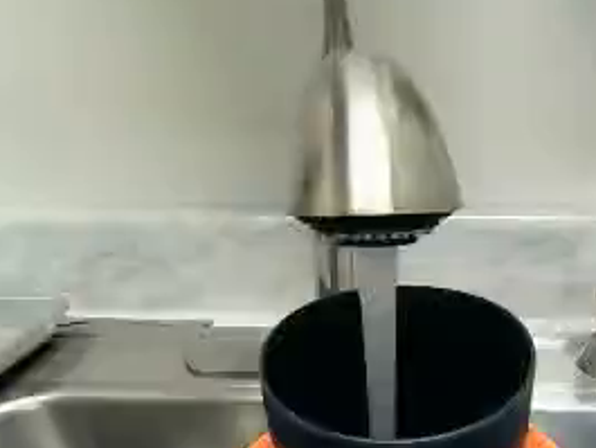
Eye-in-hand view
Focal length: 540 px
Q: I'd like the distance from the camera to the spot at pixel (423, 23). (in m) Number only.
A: 0.430
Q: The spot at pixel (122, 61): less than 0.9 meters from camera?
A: Yes
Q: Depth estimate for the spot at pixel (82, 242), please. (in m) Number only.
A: 0.515
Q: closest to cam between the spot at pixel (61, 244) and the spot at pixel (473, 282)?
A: spot at pixel (473, 282)
